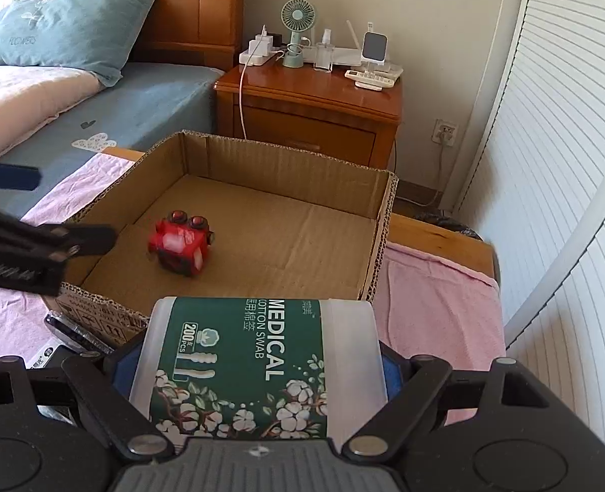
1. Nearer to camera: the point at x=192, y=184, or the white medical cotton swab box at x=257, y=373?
white medical cotton swab box at x=257, y=373
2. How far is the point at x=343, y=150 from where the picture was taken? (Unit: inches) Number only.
36.9
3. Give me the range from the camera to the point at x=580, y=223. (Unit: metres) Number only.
0.463
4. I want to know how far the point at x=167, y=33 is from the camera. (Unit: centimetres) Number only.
98.9
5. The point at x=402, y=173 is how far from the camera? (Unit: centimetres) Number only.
136.4
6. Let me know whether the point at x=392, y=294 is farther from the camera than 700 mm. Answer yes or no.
no
